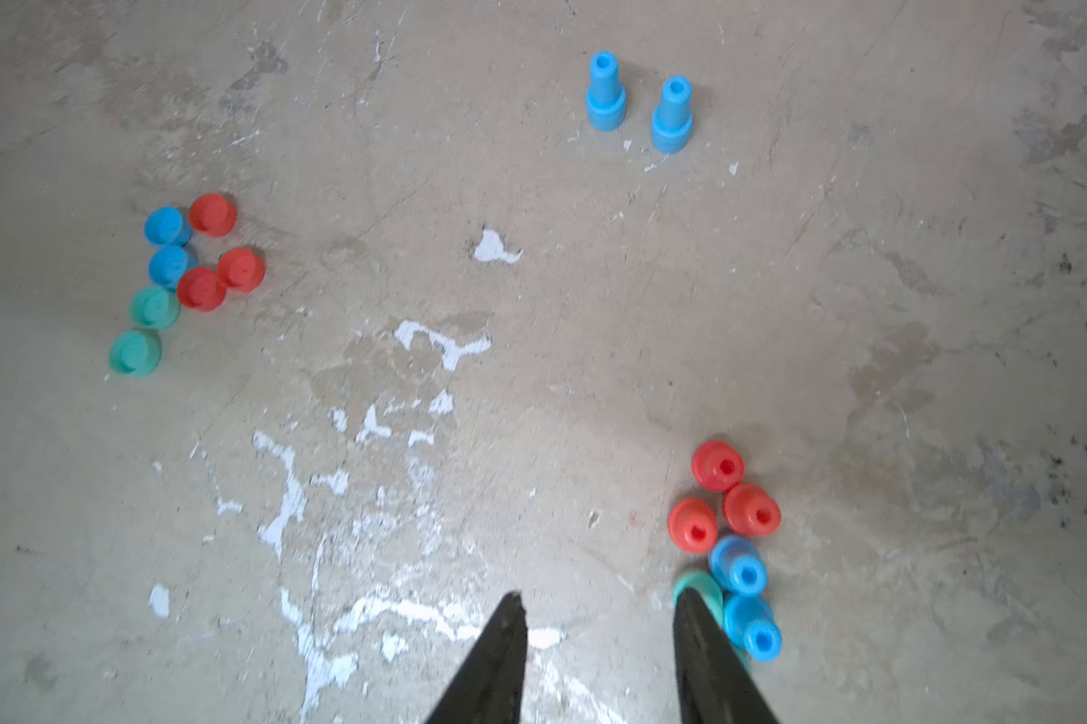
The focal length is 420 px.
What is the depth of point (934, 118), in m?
0.28
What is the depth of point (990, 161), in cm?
27.0
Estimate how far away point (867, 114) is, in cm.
27.9
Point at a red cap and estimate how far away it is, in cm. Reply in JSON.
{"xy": [751, 509], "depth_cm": 20.5}
